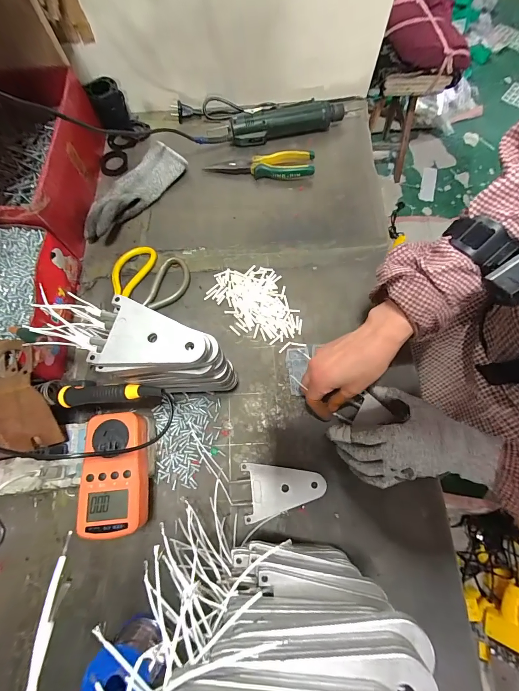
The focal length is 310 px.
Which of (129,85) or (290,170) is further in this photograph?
(129,85)

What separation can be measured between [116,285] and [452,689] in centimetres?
63.5

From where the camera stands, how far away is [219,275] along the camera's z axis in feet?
1.603

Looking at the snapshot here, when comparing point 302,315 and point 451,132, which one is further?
point 451,132

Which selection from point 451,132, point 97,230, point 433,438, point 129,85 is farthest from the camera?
point 451,132

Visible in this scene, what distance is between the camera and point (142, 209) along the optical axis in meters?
0.533

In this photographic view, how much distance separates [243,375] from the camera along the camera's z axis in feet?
1.449

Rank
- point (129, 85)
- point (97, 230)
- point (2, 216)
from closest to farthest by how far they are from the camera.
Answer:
point (2, 216) → point (97, 230) → point (129, 85)

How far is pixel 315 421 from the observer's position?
0.413m

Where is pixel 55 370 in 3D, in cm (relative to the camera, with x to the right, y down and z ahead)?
(-28.0, 3.5, 42.6)

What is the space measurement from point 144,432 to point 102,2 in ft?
2.146

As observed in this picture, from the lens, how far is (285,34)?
514 mm

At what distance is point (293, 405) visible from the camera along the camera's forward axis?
1.381ft

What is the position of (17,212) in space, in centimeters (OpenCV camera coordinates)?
(-32.3, -17.8, 41.3)

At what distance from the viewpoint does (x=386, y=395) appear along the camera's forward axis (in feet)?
1.310

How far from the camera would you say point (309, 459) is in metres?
0.398

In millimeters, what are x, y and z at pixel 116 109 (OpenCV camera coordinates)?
(-267, -440, 576)

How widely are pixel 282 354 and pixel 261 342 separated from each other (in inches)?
1.41

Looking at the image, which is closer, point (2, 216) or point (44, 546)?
point (44, 546)

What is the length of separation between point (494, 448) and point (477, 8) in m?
2.304

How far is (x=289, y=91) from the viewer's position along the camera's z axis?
60.3 cm

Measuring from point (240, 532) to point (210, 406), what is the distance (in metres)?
0.157

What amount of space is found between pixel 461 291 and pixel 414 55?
113.2 centimetres
